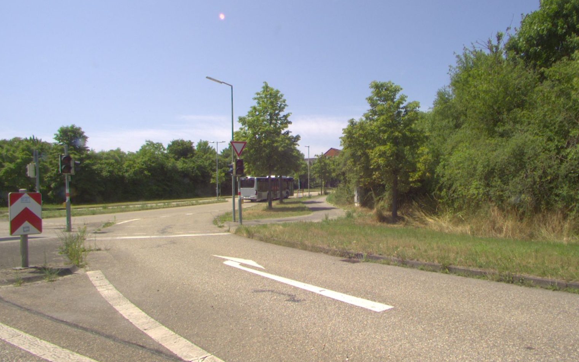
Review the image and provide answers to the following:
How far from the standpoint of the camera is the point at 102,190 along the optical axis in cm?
6063

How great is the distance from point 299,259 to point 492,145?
40.3 ft

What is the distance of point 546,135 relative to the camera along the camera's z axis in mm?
13351

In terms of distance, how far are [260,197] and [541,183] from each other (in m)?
34.8

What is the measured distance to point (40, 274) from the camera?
687 centimetres

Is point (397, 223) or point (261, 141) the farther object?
point (261, 141)

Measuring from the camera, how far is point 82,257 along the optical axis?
342 inches

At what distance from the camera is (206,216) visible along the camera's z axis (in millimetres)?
25689

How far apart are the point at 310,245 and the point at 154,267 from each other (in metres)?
4.20

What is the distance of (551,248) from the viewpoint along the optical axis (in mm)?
8768

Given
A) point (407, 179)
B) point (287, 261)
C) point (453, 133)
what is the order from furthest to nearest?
1. point (453, 133)
2. point (407, 179)
3. point (287, 261)

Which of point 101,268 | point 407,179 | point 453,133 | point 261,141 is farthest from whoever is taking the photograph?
point 261,141

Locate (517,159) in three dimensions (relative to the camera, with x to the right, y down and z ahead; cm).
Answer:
(801, -75, 1272)

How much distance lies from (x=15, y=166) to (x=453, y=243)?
1814 inches

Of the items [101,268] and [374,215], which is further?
[374,215]

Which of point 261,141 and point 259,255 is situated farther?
point 261,141

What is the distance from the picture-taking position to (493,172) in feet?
45.7

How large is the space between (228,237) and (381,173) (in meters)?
7.31

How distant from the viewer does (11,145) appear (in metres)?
50.3

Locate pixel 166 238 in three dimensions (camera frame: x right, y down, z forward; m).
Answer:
(-4.40, 1.98, 13.60)

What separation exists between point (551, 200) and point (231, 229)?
11777 millimetres

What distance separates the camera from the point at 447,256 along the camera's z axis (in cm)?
769

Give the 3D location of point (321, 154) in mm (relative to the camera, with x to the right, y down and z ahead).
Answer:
(4926, -3862, 56965)
